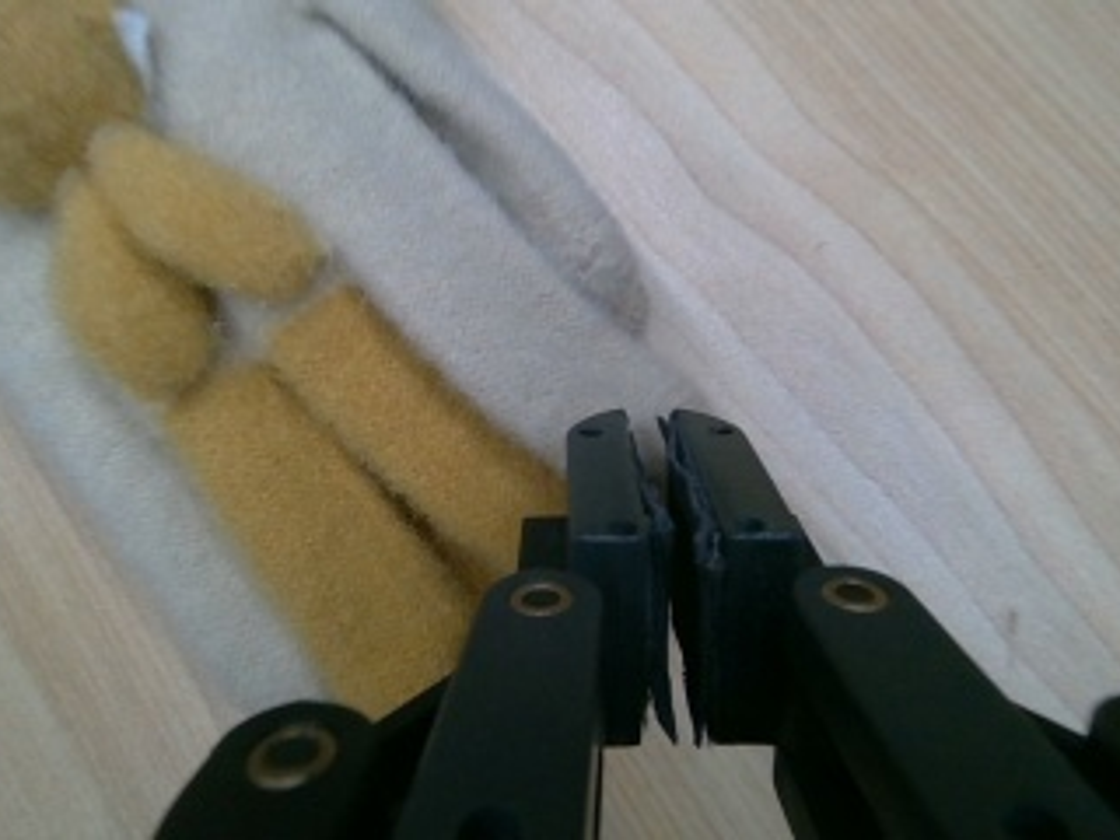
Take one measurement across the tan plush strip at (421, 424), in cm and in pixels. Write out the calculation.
True span ≈ 1.4 cm
Edges: (376, 470), (453, 393)
Span in the image = √((453 − 376)² + (470 − 393)²) = 109 px
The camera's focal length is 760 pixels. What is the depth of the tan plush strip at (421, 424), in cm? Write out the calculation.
Distance = focal length × true span / span in the image = 760 × 1.4 / 109 = 9.8 cm
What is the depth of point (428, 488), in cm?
9.5
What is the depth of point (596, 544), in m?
0.075
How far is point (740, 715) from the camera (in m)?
0.077
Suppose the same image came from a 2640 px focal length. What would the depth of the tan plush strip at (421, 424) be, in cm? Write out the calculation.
Distance = focal length × true span / span in the image = 2640 × 1.4 / 109 = 33.9 cm
